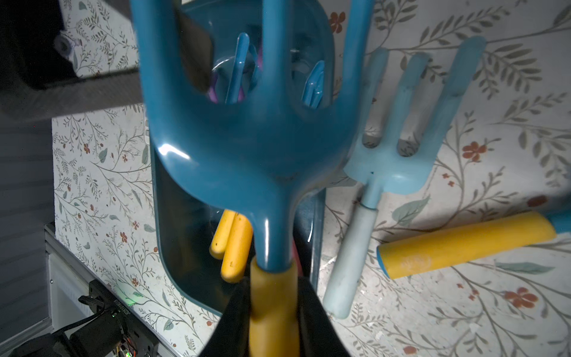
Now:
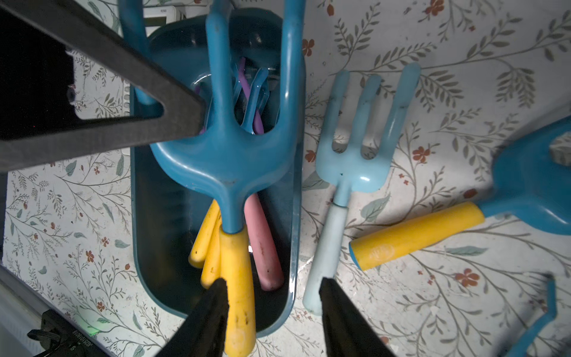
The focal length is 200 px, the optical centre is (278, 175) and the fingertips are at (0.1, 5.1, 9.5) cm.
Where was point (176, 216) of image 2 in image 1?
[198, 206]
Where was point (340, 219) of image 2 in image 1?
[368, 222]
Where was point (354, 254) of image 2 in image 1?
[382, 260]
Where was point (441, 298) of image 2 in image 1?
[484, 316]
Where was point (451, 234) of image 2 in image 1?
[507, 249]
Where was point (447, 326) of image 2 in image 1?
[488, 346]
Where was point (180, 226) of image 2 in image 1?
[201, 216]
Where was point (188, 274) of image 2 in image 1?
[210, 264]
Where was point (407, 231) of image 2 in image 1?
[450, 242]
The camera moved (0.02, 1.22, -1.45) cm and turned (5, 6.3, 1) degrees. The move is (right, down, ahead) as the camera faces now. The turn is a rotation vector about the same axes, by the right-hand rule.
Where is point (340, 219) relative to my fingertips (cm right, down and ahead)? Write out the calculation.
Match in image 1: (368, 222)
Lens distortion: small
Without the rotation = (368, 222) rotated by (-5, -6.3, -1) degrees = (345, 237)
Parallax in y = 237 - 219 = 18 px
Pixels from centre = 237 - 175 = 62 px
Depth = (focal length * move down - pixels from centre * move ahead) / parallax = (200 * 1.22 - 62 * (-1.45)) / 18 = (244 - (-89.9)) / 18 = 333.9 / 18 = 18.5 cm
Right of the camera: about 5.8 cm
Down from the camera: about 3.8 cm
From the fingertips = (right, down, depth) - fingertips = (5.8, 3.8, 18.5) - (0.1, 5.1, 9.5) = (5.7, -1.3, 9.0) cm
Between the fingers? no
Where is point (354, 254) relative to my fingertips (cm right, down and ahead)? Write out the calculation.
Match in image 1: (382, 260)
Lens distortion: small
Without the rotation = (382, 260) rotated by (-5, -6.3, -1) degrees = (361, 275)
Parallax in y = 275 - 254 = 21 px
Pixels from centre = 275 - 175 = 100 px
Depth = (focal length * move down - pixels from centre * move ahead) / parallax = (200 * 1.22 - 100 * (-1.45)) / 21 = (244 - (-145)) / 21 = 389 / 21 = 18.5 cm
Right of the camera: about 7.0 cm
Down from the camera: about 6.8 cm
From the fingertips = (right, down, depth) - fingertips = (7.0, 6.8, 18.5) - (0.1, 5.1, 9.5) = (6.9, 1.7, 9.0) cm
Between the fingers? no
